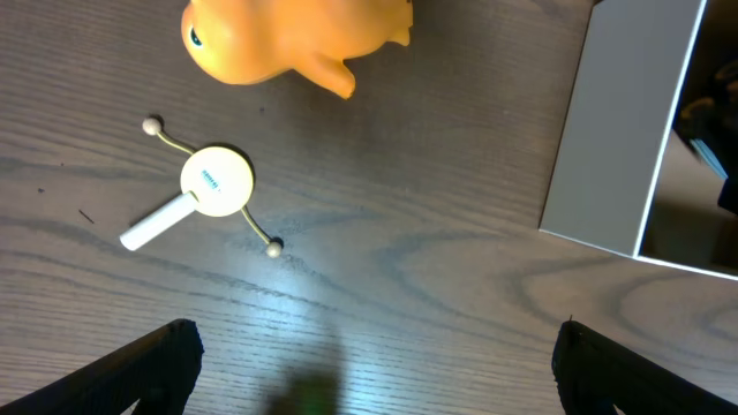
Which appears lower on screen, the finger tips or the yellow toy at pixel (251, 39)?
the finger tips
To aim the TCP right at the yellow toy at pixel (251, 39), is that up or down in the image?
up
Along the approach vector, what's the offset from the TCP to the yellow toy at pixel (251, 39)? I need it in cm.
16.2
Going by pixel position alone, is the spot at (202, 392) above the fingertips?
no
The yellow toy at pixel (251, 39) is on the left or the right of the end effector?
left
